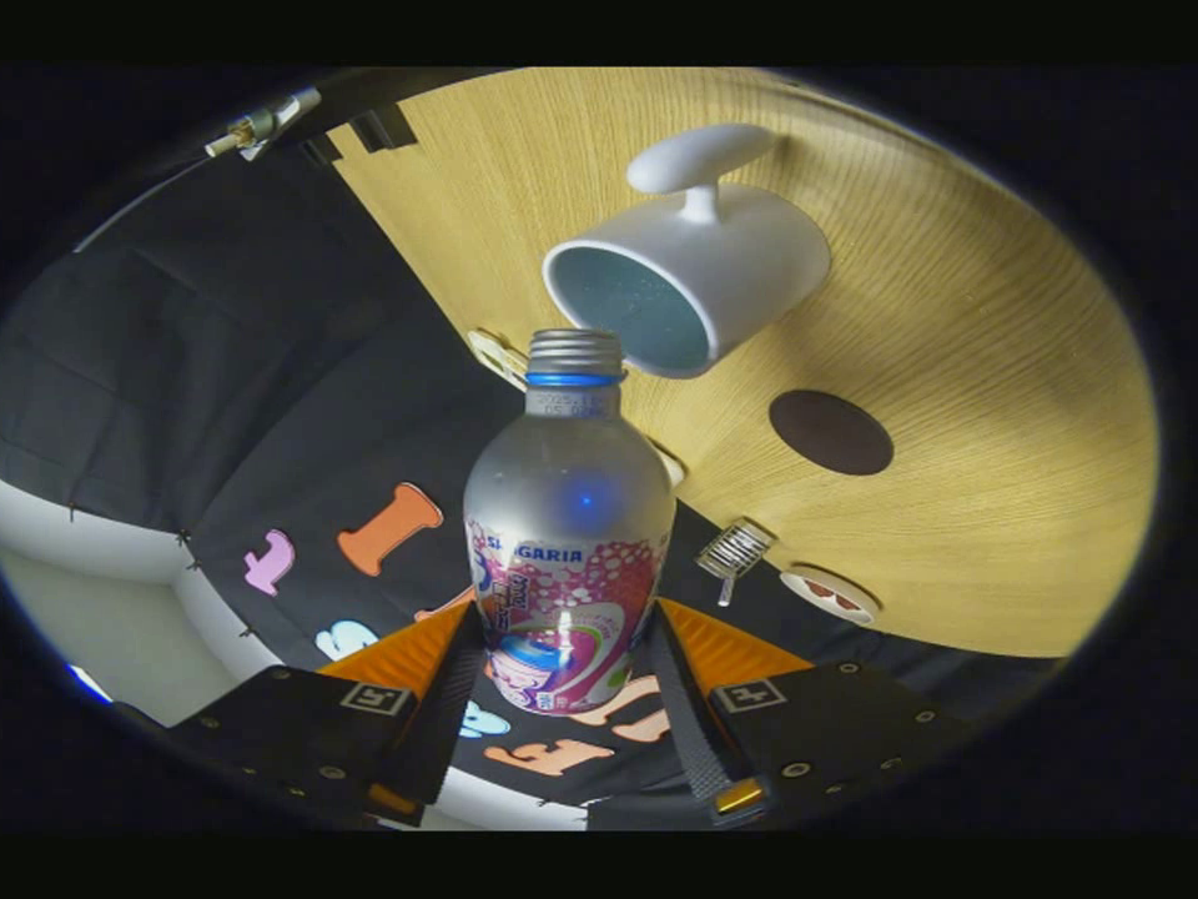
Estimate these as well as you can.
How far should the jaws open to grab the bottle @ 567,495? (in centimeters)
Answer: 5.3 centimeters.
